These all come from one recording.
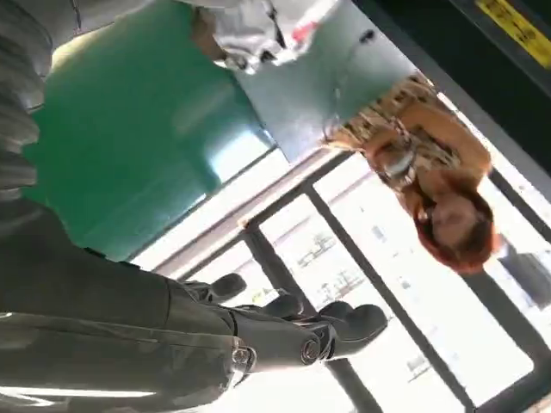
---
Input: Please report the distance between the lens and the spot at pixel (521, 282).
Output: 2.38 meters.
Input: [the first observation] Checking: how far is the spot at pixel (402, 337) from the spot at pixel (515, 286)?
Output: 0.82 meters.
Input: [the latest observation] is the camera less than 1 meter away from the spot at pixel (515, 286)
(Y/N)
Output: N.
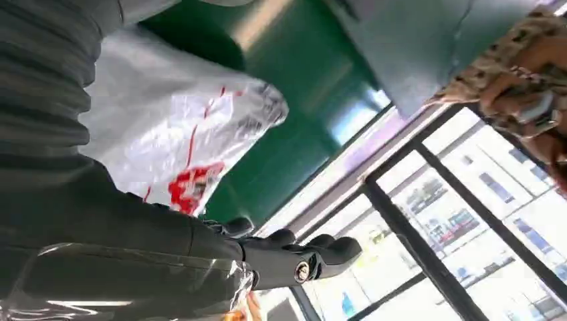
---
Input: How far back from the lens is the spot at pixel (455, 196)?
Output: 2.45 meters.
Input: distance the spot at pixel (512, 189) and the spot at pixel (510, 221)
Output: 0.25 meters.
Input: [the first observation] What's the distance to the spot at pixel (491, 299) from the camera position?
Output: 2.42 meters.
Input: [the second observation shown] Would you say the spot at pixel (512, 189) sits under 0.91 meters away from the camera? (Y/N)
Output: N.
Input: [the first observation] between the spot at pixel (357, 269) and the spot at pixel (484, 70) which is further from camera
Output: The spot at pixel (357, 269).
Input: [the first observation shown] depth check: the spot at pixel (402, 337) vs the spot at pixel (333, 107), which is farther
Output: The spot at pixel (402, 337).
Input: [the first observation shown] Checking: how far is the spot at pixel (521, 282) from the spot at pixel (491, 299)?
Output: 0.22 meters.
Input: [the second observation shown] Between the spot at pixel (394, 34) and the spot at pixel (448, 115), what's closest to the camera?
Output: The spot at pixel (394, 34).
